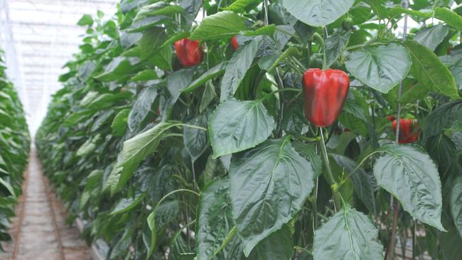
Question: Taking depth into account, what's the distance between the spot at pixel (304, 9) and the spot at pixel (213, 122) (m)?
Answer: 0.234m

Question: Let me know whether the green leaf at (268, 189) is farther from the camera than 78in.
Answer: No

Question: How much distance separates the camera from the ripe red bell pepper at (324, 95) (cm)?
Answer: 128.3cm

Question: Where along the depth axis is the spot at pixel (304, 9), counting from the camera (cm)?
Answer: 121.2cm

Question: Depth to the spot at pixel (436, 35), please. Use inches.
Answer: 63.3in

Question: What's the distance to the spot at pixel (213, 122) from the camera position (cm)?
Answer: 130.0cm

